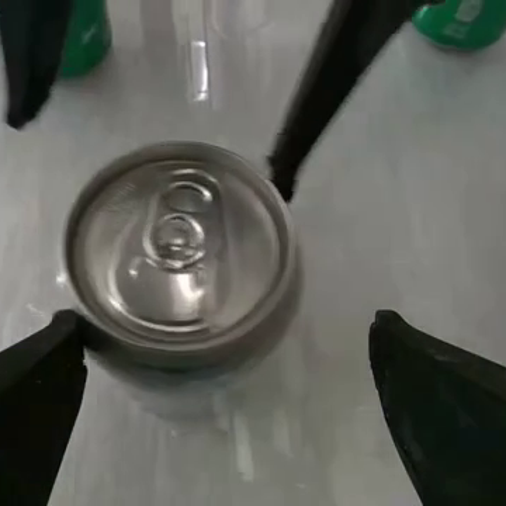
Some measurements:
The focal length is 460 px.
| required lateral move for the green can at x=463, y=26 | right |
| Up/down to aim the fingers at the green can at x=463, y=26 (camera frame) | up |
| the green can at x=463, y=26 axial distance ahead of gripper | 20.7 centimeters |
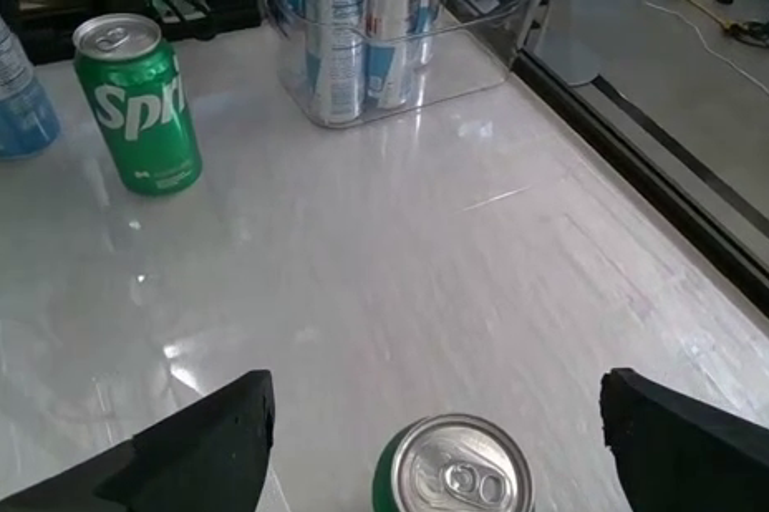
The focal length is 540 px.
| required lateral move for the green soda can at x=453, y=478 | right |
| Up/down to aim the fingers at the green soda can at x=453, y=478 (camera frame) | down |
| the green soda can at x=453, y=478 axial distance ahead of gripper | 7.2 centimeters |
